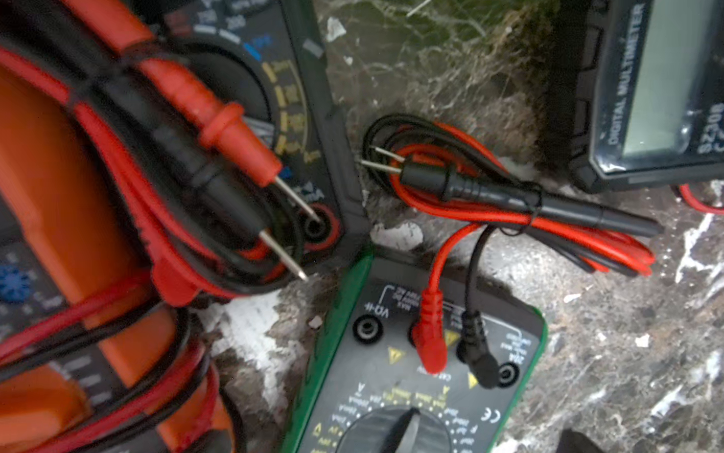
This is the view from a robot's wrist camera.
Is pixel column 556, row 239 more distant from the camera than 8 centimeters? Yes or no? Yes
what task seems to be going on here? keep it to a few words maybe sorting or picking up multimeters
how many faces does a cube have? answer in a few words six faces
Is pixel column 208, row 156 more in the foreground than pixel column 508, row 42? Yes or no? Yes
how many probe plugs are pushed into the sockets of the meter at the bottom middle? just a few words two plugs
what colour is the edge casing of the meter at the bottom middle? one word green
What's the camera depth reading for the green multimeter at column 391, row 427? 12.0 centimeters from the camera.
